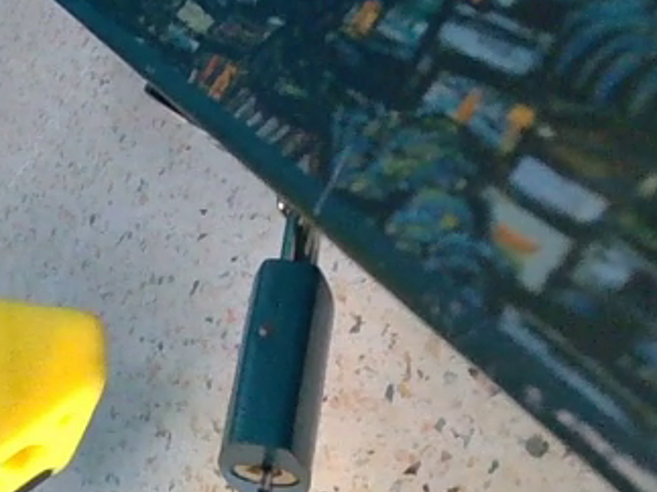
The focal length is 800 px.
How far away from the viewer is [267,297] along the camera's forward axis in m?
0.095

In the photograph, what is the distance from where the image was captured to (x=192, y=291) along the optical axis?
0.201 metres

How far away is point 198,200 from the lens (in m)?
0.216

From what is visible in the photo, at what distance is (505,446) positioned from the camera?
0.412ft

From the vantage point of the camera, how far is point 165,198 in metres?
0.228

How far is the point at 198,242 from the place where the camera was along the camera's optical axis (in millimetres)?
207

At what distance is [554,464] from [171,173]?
0.147 m

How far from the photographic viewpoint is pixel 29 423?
0.472 feet

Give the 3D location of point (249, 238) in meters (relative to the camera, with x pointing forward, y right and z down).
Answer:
(0.193, -0.020, -0.002)

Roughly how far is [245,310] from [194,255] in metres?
0.031

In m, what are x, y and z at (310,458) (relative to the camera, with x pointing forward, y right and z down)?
(0.091, -0.002, 0.025)

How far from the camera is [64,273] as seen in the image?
25.8 cm

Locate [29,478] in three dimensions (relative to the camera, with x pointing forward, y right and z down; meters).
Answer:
(0.162, -0.064, 0.050)

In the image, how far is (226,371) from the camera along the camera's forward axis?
180 millimetres
